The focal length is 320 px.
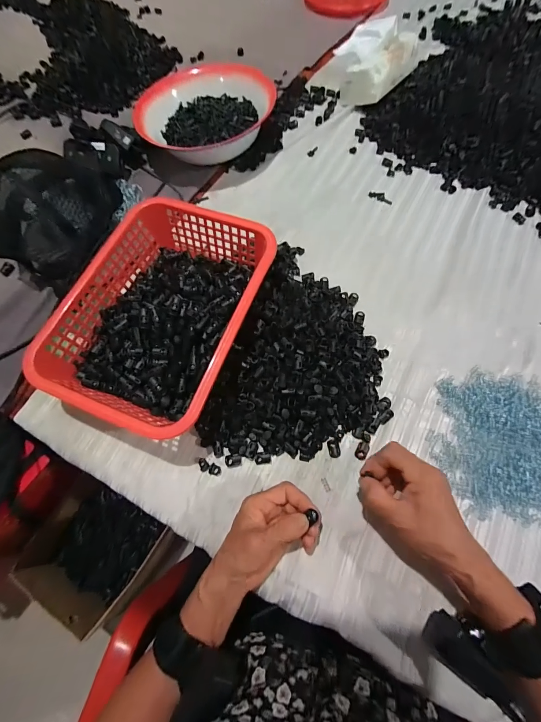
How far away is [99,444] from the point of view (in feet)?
1.318

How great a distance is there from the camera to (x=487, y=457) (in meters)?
0.377

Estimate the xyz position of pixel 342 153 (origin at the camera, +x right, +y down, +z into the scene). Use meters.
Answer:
(0.140, -0.398, 0.605)

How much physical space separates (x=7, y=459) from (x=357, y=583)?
2.054 ft

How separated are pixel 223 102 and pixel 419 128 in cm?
37.6

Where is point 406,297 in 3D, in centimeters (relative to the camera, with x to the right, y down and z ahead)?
(20.9, -9.8, 48.0)

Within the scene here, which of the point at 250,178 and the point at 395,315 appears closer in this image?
the point at 395,315

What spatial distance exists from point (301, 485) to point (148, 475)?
0.185 meters

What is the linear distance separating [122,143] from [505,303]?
68.8 centimetres

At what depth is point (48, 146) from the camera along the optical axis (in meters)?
0.643

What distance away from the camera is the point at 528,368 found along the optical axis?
0.423 meters

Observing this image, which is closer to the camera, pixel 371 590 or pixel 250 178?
pixel 371 590

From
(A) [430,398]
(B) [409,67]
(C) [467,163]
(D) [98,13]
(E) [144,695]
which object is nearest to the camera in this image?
(E) [144,695]

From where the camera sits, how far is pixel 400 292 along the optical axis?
0.484 meters

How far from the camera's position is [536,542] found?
1.147 feet

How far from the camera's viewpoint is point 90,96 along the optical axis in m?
0.668

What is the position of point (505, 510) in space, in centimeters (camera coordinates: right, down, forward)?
(27.3, 17.2, 36.0)

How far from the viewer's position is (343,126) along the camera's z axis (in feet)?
2.063

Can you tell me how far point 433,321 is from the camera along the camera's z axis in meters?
0.455

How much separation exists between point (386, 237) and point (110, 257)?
425 millimetres

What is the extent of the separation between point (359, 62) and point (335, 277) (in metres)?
0.439

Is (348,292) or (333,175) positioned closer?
(348,292)

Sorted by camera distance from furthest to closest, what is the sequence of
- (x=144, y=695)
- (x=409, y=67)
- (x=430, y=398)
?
(x=409, y=67)
(x=430, y=398)
(x=144, y=695)
